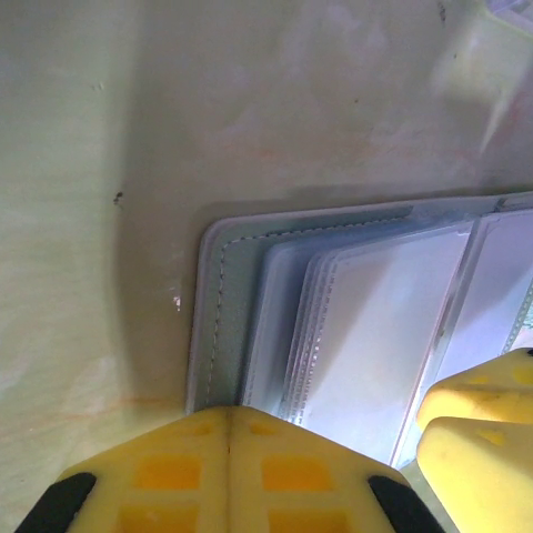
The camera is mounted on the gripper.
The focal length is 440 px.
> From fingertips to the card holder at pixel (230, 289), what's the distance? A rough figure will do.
Around 0.03 m
